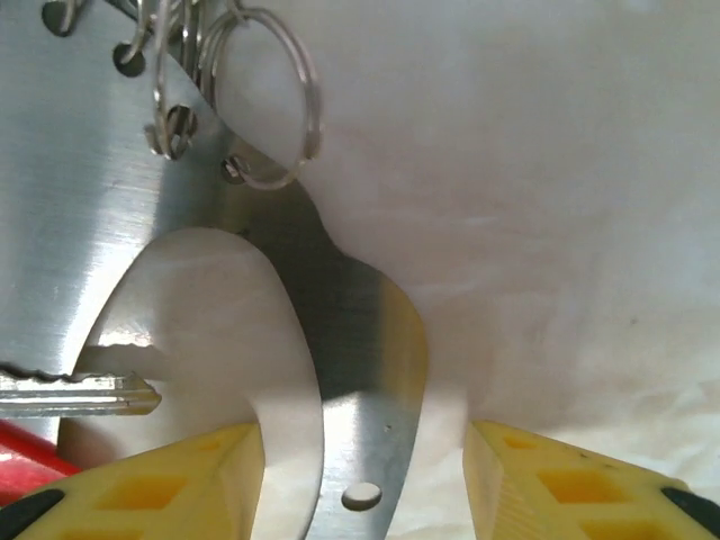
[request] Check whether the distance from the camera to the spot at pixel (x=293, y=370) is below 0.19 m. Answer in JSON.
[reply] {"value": true}
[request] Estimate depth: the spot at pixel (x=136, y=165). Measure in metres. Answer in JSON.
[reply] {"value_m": 0.069}
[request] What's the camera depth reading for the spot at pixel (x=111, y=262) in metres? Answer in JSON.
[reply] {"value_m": 0.075}
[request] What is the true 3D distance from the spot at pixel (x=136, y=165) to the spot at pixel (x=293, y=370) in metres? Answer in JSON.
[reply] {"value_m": 0.045}
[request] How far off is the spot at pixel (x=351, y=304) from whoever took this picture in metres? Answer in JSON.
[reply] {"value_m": 0.081}
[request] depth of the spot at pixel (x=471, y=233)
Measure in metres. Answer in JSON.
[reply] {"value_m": 0.077}
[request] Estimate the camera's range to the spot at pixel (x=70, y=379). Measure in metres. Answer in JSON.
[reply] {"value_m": 0.083}
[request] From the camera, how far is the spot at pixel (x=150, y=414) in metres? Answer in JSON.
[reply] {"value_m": 0.087}
